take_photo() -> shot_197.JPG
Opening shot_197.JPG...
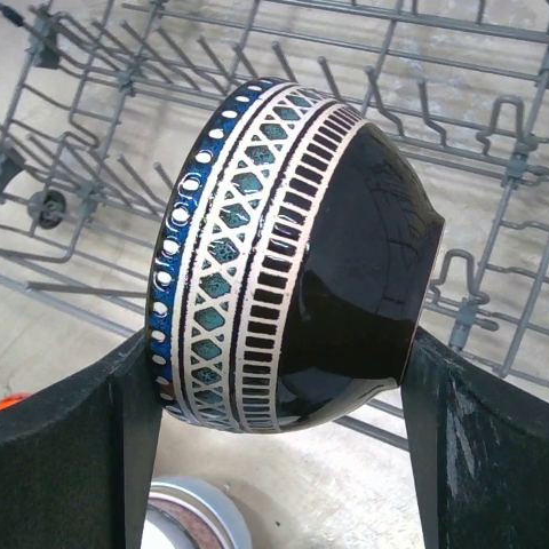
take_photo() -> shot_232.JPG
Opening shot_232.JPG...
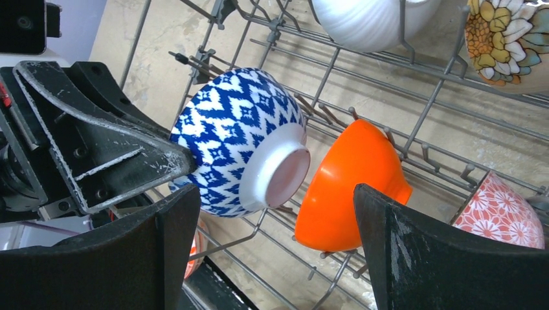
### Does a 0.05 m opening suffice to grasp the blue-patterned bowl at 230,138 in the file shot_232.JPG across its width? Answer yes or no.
no

